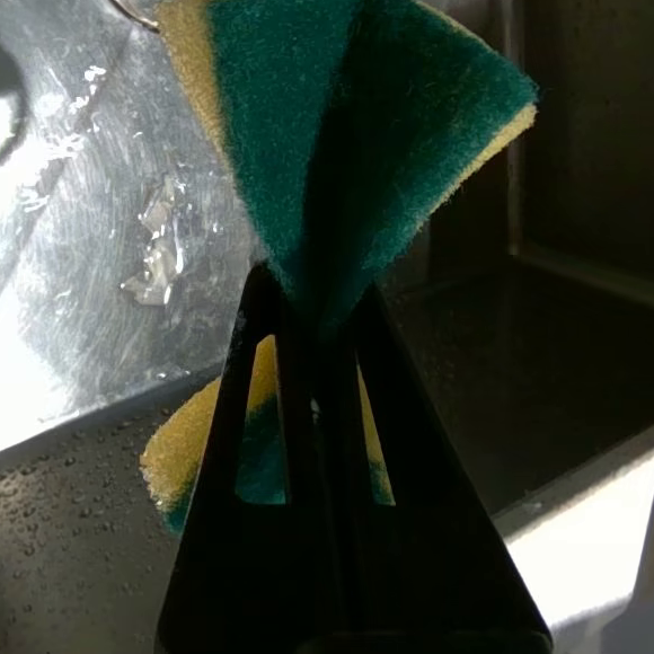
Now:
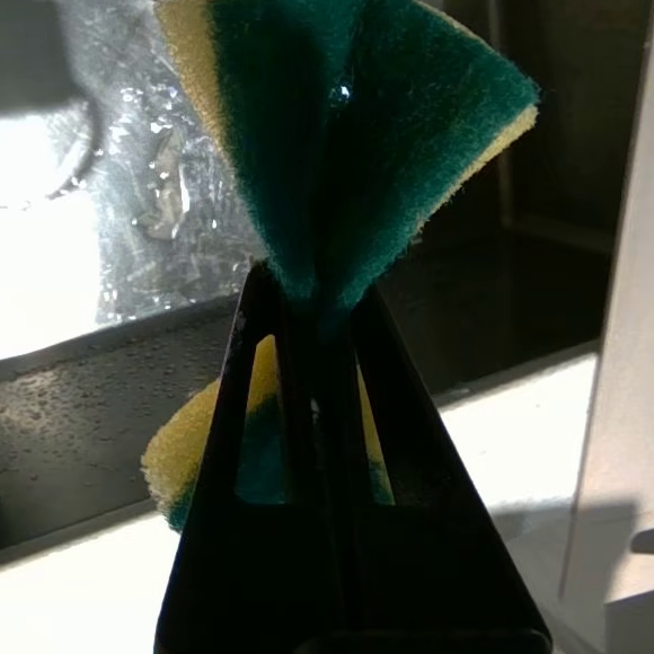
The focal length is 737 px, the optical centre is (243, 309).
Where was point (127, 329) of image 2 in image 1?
[116, 411]
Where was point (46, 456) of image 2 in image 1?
[56, 618]
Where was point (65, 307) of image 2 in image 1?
[43, 393]
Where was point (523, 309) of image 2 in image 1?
[568, 380]
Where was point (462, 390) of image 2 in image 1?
[538, 507]
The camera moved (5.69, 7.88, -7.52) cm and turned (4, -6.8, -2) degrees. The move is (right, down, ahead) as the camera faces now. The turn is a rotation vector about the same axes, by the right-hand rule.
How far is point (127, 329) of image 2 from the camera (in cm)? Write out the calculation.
Same point in image 1: (116, 411)
Lens distortion: small
Without the rotation = (116, 411) rotated by (-4, 6.8, 2) degrees = (199, 459)
Shift in y = 459 − 329 = 130 px
Pixels from centre = 459 − 309 = 150 px
Depth = (focal length × move down − pixels from centre × move ahead) ÷ shift = (737 × 7.88 − 150 × (-7.52)) ÷ 130 = (5807.56 − (-1128)) ÷ 130 = 6935.56 ÷ 130 = 53.4 cm
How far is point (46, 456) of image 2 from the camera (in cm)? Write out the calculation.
Same point in image 1: (56, 618)
Lens distortion: small
Without the rotation = (56, 618) rotated by (-4, 6.8, 2) degrees = (131, 667)
Shift in y = 667 − 456 = 211 px
Pixels from centre = 667 − 309 = 358 px
Depth = (focal length × move down − pixels from centre × move ahead) ÷ shift = (737 × 7.88 − 358 × (-7.52)) ÷ 211 = (5807.56 − (-2692.16)) ÷ 211 = 8499.72 ÷ 211 = 40.3 cm
